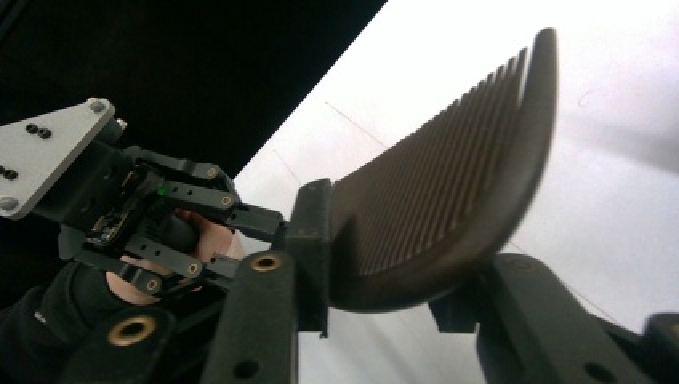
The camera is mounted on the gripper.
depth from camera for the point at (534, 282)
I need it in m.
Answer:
0.067 m
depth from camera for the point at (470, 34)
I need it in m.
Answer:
0.343 m
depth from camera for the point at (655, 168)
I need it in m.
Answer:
0.197 m
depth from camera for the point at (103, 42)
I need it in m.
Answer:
0.860 m
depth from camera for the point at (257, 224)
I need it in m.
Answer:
0.180 m
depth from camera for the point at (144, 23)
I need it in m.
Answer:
0.876 m
